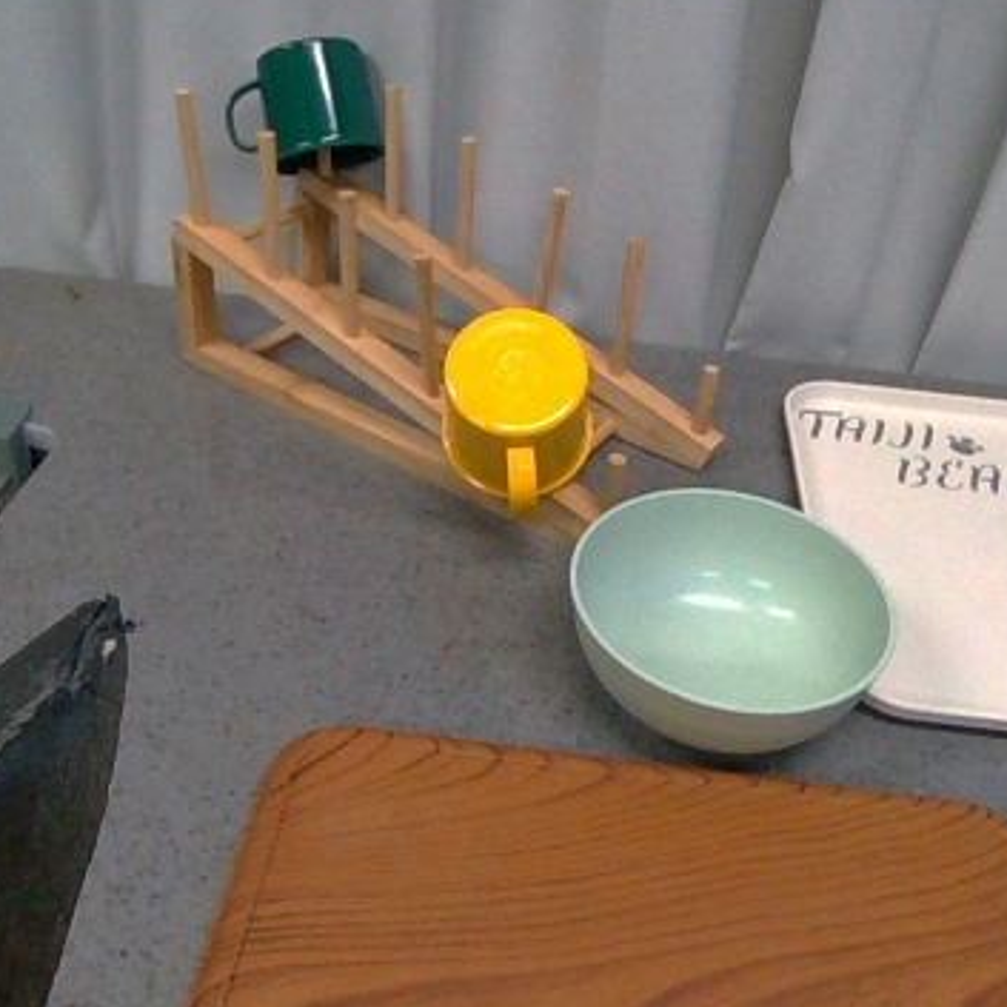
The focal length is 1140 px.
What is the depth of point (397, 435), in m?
0.645
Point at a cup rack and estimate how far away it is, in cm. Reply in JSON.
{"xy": [343, 332], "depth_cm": 63.5}
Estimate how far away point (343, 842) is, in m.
0.419
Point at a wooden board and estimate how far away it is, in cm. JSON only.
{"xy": [463, 919], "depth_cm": 39.6}
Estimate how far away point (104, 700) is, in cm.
9.4
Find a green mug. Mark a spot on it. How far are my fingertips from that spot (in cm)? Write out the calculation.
Where the fingertips would meet: pixel (599, 643), depth ≈ 10.2 cm
Green mug: pixel (309, 78), depth ≈ 69.3 cm
Ahead = object depth - fingertip depth = 69.3 - 10.2 = 59.1 cm
Right of the fingertips ≈ -11.6 cm
Down from the fingertips ≈ -23.7 cm
Straight-line distance = √(ahead² + right² + down²) = √(59.1² + (-11.6)² + (-23.7)²) = 64.7 cm
